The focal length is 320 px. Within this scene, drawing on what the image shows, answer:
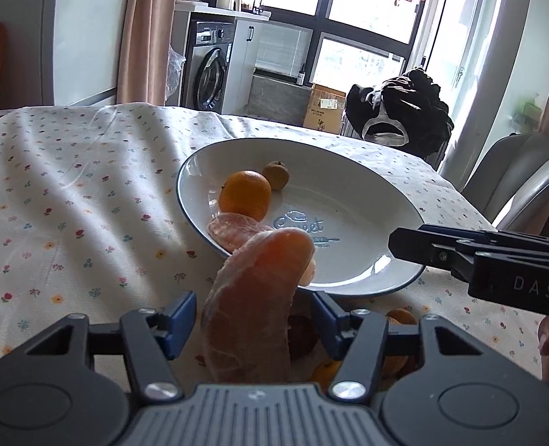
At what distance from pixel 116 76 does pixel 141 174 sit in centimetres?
95.4

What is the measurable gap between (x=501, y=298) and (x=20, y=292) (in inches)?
10.30

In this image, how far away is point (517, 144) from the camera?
3.055ft

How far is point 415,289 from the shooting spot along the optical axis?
0.245m

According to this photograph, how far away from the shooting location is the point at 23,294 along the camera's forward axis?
0.150m

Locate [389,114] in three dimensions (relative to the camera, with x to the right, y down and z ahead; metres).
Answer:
(0.444, -0.414, 1.126)

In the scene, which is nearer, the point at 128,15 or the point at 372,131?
the point at 128,15

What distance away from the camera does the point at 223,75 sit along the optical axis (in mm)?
1937

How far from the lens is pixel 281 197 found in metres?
0.297

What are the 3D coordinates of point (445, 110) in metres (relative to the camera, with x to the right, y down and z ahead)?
(0.697, -0.450, 1.111)

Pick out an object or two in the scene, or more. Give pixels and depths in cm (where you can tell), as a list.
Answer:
- mandarin [245,194]: 23.2 cm
- white plate [345,192]: 31.6 cm
- small brown fruit [275,175]
- peeled orange segment [250,308]: 12.4 cm

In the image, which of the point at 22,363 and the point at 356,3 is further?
the point at 356,3

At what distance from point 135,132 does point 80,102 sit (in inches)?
27.82

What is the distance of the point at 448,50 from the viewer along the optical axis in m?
1.547

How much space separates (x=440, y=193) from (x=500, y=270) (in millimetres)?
341

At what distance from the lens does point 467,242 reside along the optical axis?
151 millimetres

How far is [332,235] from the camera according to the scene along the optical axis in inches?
10.72

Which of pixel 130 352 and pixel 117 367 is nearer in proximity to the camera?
pixel 130 352
